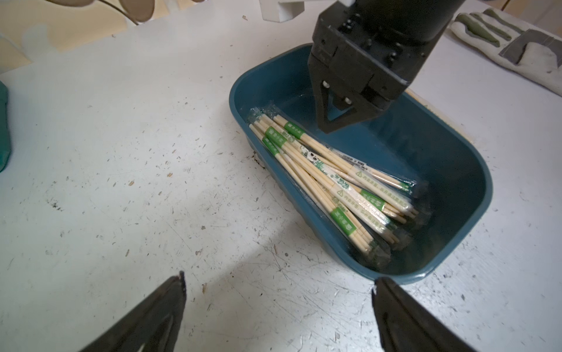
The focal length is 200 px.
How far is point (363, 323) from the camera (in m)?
0.176
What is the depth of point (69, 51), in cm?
35.8
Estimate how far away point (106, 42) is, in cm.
37.0
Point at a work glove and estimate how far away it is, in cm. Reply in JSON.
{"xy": [494, 39], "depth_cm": 34.3}
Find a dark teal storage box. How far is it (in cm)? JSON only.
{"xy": [414, 147], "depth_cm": 23.0}
